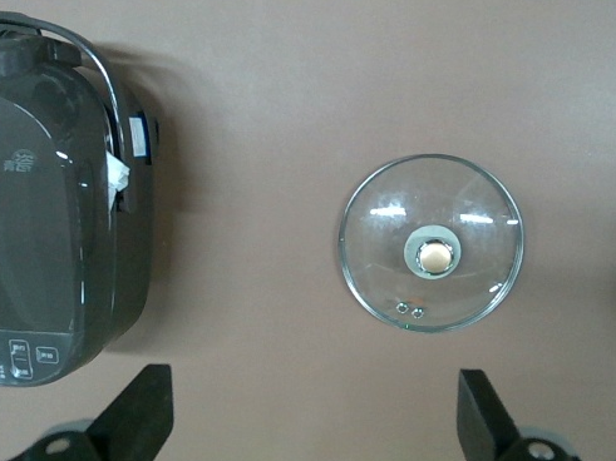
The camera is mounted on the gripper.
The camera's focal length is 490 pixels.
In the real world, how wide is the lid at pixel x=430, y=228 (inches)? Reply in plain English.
Maybe 9.4 inches.
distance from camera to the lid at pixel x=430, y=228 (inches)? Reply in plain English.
24.0 inches or so.
